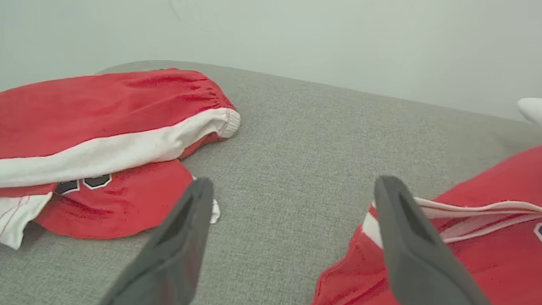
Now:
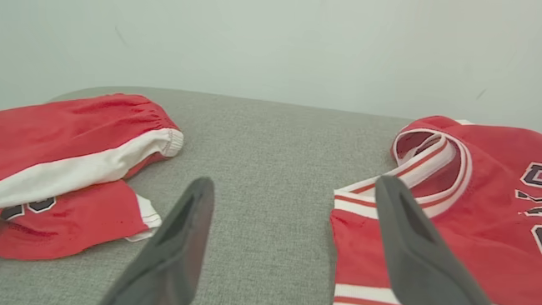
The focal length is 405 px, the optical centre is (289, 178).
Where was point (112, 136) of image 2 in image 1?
[168, 113]
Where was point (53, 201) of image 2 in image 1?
[109, 178]
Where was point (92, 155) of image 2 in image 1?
[149, 132]
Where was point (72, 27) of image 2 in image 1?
out of view
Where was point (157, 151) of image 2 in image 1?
[213, 131]
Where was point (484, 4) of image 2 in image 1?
out of view
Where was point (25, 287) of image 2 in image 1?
[77, 268]
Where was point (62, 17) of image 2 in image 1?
out of view
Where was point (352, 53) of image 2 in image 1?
[414, 37]
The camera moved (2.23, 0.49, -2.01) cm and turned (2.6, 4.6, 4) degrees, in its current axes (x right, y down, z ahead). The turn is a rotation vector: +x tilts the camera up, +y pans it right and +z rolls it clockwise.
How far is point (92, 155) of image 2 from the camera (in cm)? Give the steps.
Match in image 1: (149, 132)
Lens distortion: small
Corrected for the turn = (149, 132) rotated by (-2.6, -4.6, -4) degrees = (110, 161)
Disparity in x = 110 − 92 = 18 px
Pixels from centre = 110 − 289 = -179 px
Depth = (focal length × move right − pixels from centre × move ahead) / disparity = (405 × 2.23 − (-179) × (-2.01)) / 18 = (903.15 − 359.79) / 18 = 543.36 / 18 = 30.2 cm
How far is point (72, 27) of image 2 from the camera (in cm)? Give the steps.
Match in image 1: out of view, so can't triangulate
Depth ≈ 62.8 cm
